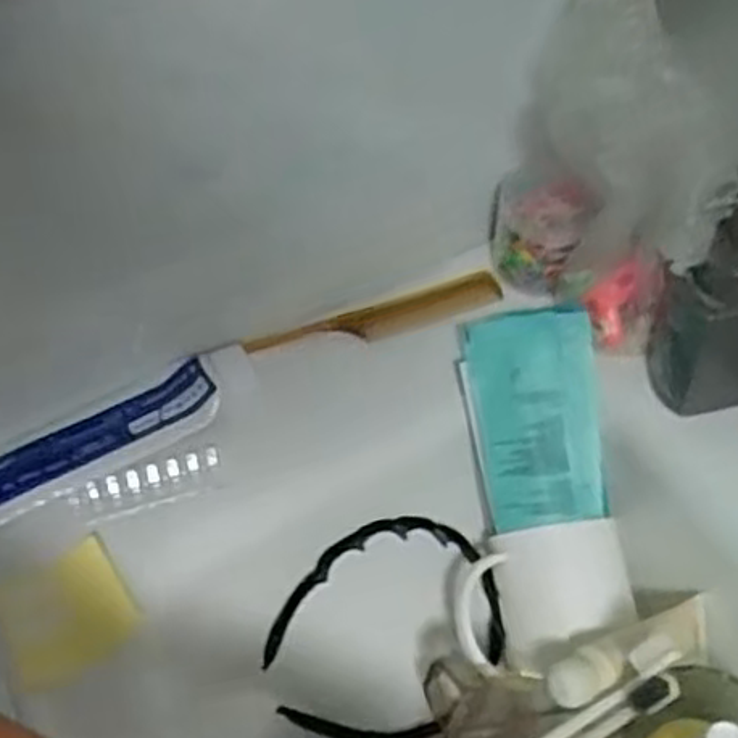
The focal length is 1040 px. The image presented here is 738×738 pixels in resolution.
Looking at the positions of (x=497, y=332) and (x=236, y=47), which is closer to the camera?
(x=236, y=47)

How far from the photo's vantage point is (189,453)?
63.3cm

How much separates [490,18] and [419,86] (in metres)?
0.068

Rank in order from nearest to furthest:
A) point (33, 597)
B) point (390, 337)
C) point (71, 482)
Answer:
point (33, 597)
point (71, 482)
point (390, 337)

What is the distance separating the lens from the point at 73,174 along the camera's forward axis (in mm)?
656

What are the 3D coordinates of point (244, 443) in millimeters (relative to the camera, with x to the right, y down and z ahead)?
(-78, 46, 645)

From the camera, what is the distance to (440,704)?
0.640 metres

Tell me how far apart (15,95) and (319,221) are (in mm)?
239

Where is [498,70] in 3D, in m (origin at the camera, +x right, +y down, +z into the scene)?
(0.081, -0.187, 0.653)

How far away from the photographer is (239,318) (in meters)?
0.792

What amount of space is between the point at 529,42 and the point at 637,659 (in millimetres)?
362

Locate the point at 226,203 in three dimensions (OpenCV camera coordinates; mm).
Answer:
(-99, -114, 717)

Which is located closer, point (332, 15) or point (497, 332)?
point (332, 15)

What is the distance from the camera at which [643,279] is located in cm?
62.4

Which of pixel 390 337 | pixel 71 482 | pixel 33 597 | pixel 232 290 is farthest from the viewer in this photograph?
pixel 232 290

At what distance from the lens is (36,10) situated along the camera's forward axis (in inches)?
19.50

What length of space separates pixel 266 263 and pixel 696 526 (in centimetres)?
34.7

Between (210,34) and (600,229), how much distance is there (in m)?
0.249

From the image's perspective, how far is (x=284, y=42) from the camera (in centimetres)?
58.8

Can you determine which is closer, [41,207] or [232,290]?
[41,207]

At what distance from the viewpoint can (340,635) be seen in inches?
25.30

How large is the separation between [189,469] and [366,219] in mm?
228

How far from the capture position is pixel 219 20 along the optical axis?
551 millimetres
